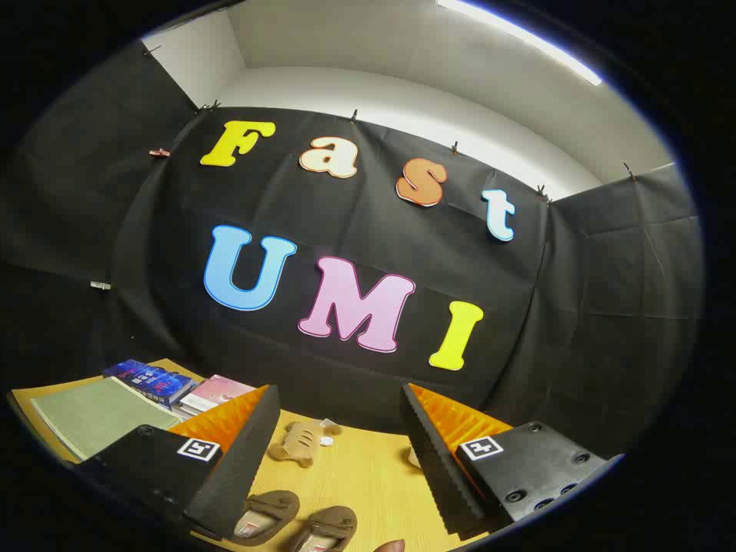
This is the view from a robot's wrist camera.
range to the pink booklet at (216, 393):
52.2 centimetres
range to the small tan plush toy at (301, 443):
46.8 centimetres
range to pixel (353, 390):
81.5 centimetres
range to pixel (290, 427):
55.3 centimetres
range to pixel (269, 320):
81.6 centimetres
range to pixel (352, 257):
88.8 centimetres
